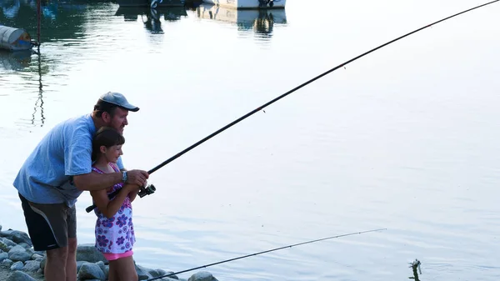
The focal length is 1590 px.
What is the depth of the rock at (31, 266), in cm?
1137.5
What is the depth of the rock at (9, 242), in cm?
1295.3
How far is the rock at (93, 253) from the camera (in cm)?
1199.2
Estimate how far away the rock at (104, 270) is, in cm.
1138.3
